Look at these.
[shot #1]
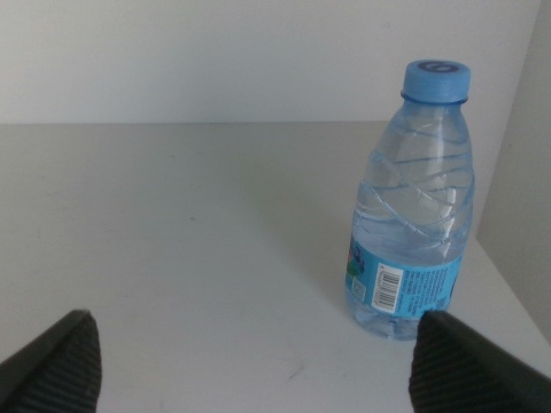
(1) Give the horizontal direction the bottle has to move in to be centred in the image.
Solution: Left.
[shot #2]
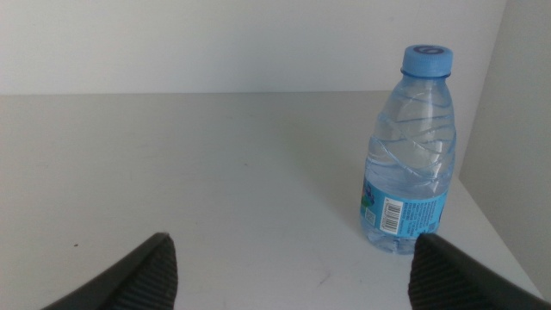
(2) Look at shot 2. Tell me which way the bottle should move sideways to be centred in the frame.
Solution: Left.
